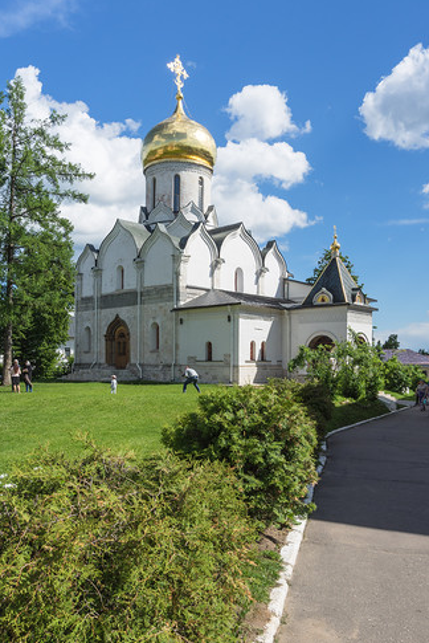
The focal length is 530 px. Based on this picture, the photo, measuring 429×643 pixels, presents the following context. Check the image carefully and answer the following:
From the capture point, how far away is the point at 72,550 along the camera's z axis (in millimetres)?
2249

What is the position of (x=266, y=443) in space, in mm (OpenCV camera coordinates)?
(564, 1350, 5810)

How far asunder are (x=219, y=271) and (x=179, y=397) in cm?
1721

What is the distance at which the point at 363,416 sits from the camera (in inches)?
760

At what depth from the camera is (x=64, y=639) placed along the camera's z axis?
201cm

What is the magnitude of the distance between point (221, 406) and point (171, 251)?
90.4ft

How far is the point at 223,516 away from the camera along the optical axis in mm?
3275

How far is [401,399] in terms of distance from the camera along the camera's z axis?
29.1 metres

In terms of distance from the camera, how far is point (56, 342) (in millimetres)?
40870

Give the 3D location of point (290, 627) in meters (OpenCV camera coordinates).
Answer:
(0.59, 2.38, 4.03)

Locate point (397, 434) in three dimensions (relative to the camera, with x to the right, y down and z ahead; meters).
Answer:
(5.08, 3.18, 15.08)

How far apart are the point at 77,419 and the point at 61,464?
10412 mm

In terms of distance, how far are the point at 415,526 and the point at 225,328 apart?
2383 centimetres

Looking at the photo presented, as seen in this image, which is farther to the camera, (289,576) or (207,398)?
(207,398)

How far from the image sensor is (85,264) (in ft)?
130

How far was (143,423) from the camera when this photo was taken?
41.2ft

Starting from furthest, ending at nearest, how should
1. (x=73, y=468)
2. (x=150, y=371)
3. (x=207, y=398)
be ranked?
(x=150, y=371), (x=207, y=398), (x=73, y=468)

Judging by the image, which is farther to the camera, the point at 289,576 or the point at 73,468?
the point at 289,576

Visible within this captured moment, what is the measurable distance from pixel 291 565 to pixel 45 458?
9.88ft

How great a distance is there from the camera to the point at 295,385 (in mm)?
10101

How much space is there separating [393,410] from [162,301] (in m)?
16.1

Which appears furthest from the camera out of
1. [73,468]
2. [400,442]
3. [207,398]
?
[400,442]

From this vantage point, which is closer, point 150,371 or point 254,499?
point 254,499
